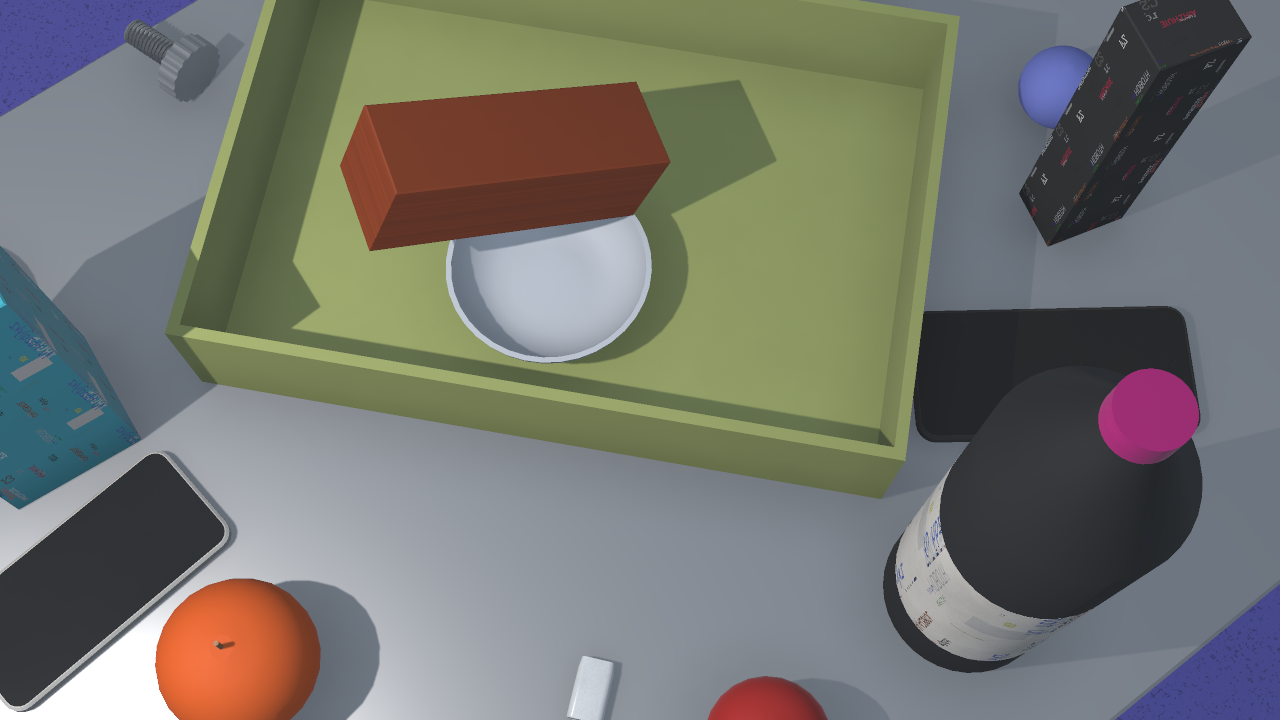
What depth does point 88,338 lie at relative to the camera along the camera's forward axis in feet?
2.849

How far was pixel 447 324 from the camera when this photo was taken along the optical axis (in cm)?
87.1

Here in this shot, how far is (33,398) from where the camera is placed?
29.20 inches

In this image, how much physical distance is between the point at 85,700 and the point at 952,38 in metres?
0.581

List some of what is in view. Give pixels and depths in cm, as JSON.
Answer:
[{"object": "box", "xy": [1130, 111], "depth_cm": 74.7}, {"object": "bowl", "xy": [551, 287], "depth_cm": 87.5}]

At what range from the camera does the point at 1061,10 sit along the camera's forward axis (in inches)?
37.34

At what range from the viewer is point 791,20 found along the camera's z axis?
0.881 m

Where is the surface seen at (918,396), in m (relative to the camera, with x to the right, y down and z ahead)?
(0.153, 0.020, 0.854)

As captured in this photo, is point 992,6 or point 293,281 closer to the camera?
point 293,281

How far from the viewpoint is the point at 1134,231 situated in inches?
35.38

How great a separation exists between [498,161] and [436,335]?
5.26 inches

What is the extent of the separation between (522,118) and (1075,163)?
0.293 m

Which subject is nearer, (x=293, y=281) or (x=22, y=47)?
(x=293, y=281)

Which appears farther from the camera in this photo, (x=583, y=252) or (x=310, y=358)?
(x=583, y=252)

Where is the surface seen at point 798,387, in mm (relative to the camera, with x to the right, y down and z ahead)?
(88, 15, 861)

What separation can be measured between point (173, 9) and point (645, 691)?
1325mm

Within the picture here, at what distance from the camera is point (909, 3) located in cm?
94.9

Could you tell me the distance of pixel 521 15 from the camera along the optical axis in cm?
92.7
